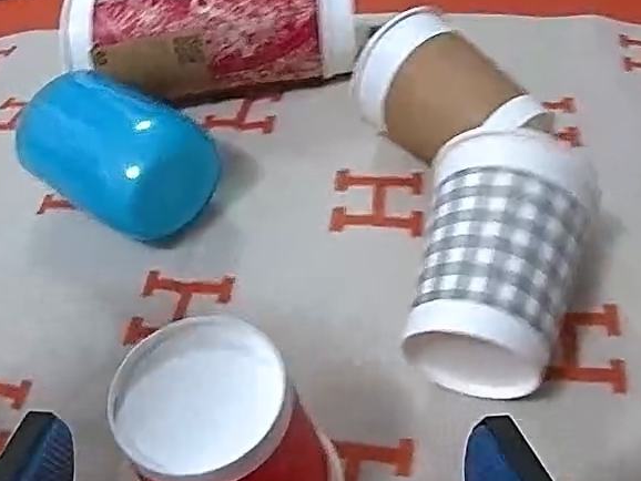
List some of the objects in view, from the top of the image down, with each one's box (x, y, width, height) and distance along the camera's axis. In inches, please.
- brown paper cup: [352, 8, 200, 155]; 12.2 in
- blue cup: [16, 71, 205, 171]; 12.6 in
- gray checkered paper cup: [401, 130, 199, 269]; 9.3 in

